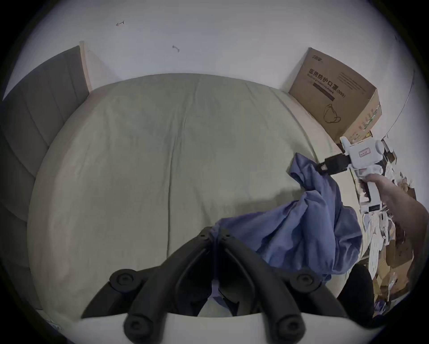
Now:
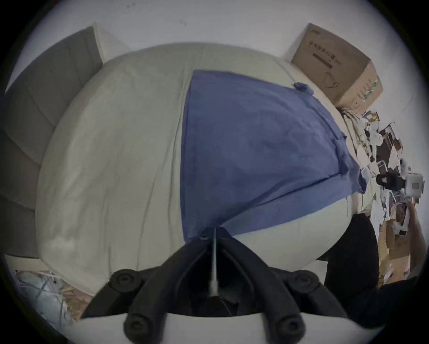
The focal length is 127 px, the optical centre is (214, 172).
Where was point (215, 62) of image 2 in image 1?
[210, 117]
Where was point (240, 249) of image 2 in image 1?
on the gripper
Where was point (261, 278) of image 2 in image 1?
on the gripper
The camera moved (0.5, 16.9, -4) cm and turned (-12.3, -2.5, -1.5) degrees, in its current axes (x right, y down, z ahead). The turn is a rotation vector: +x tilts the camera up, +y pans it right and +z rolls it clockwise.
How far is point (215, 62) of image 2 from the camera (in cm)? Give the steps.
Same point in image 1: (210, 117)
Lens distortion: too large to triangulate
Depth ≈ 36.5 cm
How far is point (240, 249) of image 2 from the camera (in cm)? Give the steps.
Same point in image 1: it moves with the camera, so can't triangulate
Depth ≈ 7.1 cm
